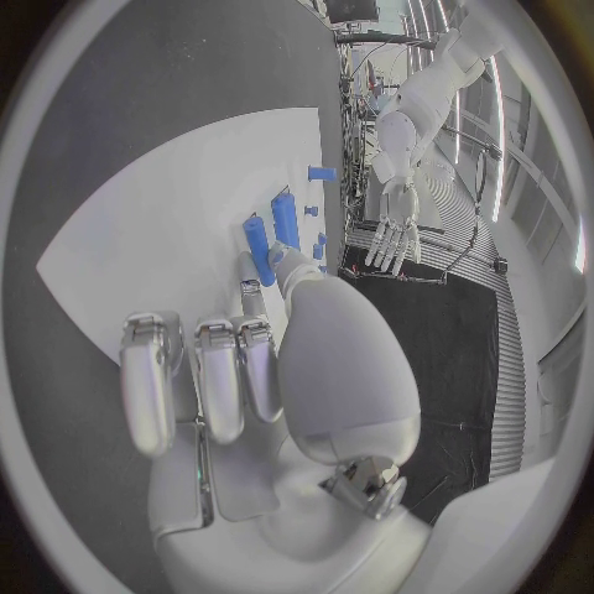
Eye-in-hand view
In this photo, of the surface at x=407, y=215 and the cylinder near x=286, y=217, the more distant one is the surface at x=407, y=215.
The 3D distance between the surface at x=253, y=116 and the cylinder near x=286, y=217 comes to 0.091 m.
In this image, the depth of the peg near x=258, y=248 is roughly 0.137 m.
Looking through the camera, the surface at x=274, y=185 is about 0.177 m away.
